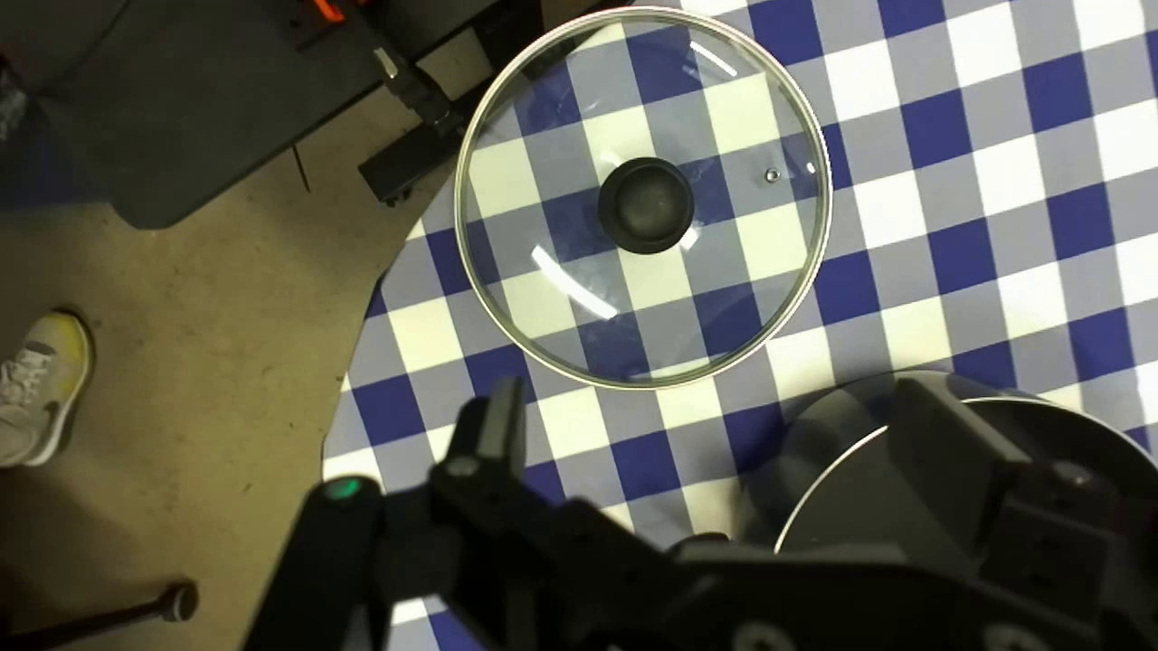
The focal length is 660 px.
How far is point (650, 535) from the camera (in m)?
0.48
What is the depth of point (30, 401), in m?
1.13
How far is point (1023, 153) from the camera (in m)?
0.45
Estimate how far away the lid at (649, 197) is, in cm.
44.2
